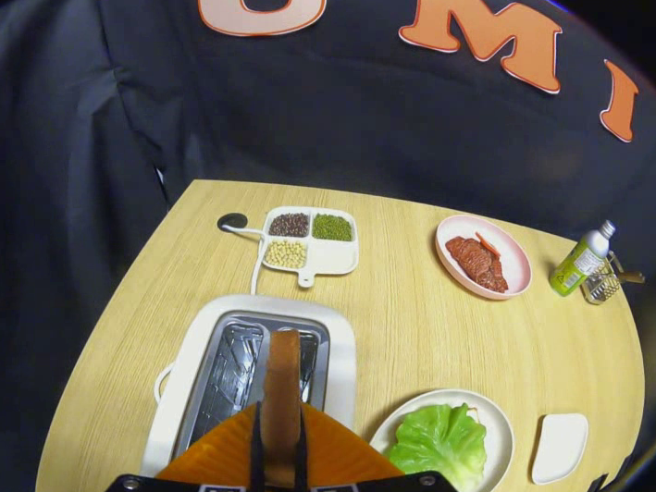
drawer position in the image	no drawer in view
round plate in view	yes
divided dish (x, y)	<332, 257>
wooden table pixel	<420, 336>
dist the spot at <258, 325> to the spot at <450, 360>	28.5 centimetres
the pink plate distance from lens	53.0 centimetres
